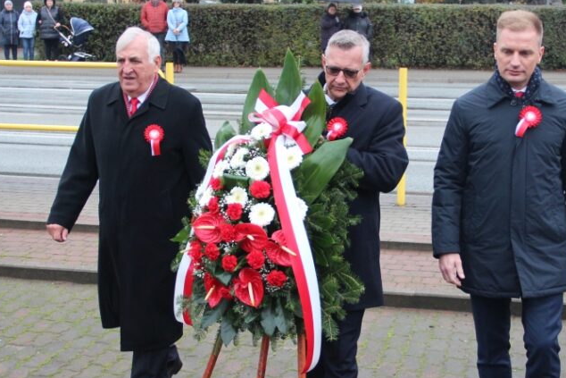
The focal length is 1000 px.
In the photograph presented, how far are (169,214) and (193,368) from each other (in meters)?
1.32

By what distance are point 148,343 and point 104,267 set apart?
431mm

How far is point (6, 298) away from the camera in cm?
708

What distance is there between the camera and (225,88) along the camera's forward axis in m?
21.6

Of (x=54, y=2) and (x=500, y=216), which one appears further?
(x=54, y=2)

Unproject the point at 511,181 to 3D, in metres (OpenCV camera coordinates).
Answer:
(0.98, -0.03, 4.25)

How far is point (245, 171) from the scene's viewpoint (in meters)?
4.20

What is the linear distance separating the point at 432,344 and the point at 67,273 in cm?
286

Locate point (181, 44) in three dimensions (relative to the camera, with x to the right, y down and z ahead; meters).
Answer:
(-2.66, -3.81, 26.65)

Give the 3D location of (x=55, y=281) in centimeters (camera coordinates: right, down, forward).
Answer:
(-169, 69, 748)

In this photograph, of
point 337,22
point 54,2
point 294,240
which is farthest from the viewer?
point 54,2

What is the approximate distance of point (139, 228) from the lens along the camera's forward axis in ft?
15.6

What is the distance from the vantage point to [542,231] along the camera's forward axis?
4245mm

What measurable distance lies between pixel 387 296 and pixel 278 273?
9.27 ft

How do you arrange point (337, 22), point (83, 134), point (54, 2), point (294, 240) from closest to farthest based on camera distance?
point (294, 240) < point (83, 134) < point (337, 22) < point (54, 2)

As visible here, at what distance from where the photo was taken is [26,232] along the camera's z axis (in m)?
8.53

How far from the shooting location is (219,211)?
166 inches

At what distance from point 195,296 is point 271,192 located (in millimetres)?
616

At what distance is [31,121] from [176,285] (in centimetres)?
996

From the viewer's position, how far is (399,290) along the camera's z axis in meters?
6.84

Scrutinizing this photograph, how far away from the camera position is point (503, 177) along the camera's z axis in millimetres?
4263

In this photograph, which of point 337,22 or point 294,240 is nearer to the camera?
point 294,240
